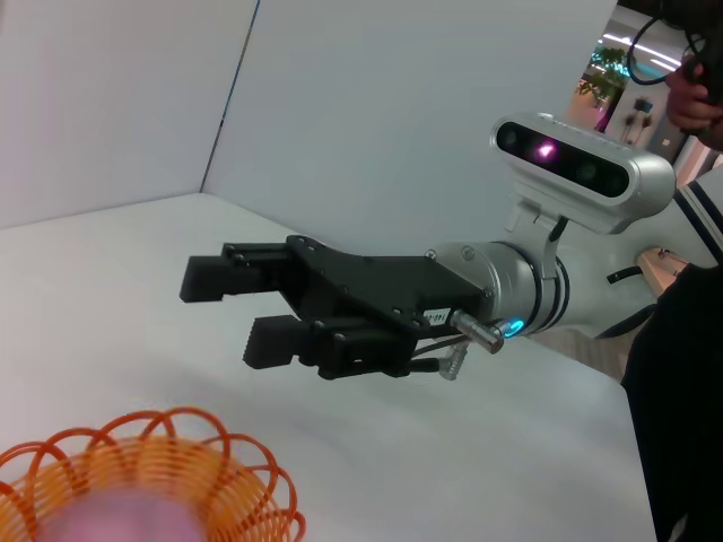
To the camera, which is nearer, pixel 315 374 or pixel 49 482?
pixel 49 482

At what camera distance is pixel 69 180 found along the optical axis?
64.4 cm

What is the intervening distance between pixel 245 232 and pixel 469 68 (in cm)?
32.5

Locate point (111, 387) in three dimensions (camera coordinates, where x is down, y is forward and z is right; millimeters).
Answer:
(73, 444, -155)

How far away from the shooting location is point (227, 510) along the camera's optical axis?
32.8 centimetres

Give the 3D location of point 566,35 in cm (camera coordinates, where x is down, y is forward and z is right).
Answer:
(-26.7, 77.5, 23.7)

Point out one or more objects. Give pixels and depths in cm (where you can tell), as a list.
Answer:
- peach (125, 523)
- basket (216, 468): 34.1 cm

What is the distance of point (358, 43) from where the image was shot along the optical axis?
831 mm

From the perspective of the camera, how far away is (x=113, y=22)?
0.610 meters

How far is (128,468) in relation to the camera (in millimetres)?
323

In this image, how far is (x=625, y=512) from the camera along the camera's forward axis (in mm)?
533

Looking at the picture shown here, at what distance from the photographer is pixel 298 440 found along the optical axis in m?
0.464

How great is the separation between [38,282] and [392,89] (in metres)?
0.476

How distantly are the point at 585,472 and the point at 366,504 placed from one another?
23.1cm

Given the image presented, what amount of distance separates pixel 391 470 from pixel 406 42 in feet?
1.759

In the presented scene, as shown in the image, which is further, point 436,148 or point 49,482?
point 436,148

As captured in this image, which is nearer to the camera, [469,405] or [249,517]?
[249,517]

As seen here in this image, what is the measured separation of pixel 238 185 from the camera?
910 mm
